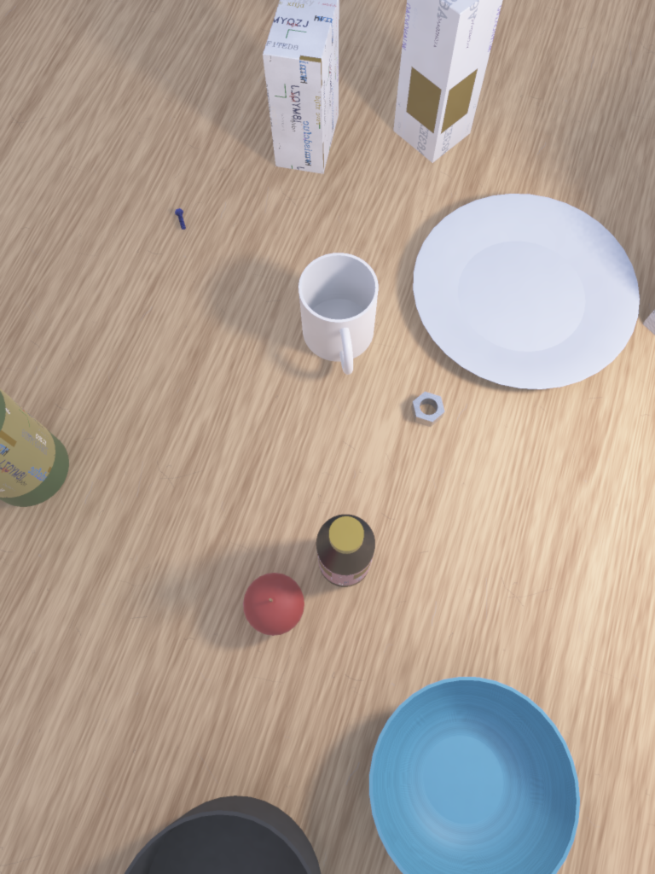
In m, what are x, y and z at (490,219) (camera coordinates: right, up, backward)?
(0.202, 0.268, -0.846)

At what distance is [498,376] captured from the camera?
767 millimetres

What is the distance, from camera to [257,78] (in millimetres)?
944

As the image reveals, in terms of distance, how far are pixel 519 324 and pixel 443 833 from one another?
0.541 metres

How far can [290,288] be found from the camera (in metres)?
0.832

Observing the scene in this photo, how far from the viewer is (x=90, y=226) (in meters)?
0.866

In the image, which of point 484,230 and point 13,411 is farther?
point 484,230

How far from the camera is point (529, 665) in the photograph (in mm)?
684

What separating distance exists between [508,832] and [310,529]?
0.337 metres

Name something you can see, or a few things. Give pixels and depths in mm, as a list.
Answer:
- box [303,82]: 757 mm
- plate [526,291]: 822 mm

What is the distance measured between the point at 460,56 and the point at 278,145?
23.8cm

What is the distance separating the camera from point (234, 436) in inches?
30.27

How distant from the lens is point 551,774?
0.622 m

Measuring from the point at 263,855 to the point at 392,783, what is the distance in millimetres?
135

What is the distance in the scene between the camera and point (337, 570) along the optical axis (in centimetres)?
61.8

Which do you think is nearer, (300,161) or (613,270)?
(613,270)

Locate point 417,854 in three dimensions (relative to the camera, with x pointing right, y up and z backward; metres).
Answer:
(0.079, -0.368, -0.603)

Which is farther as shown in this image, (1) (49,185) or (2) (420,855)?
(1) (49,185)
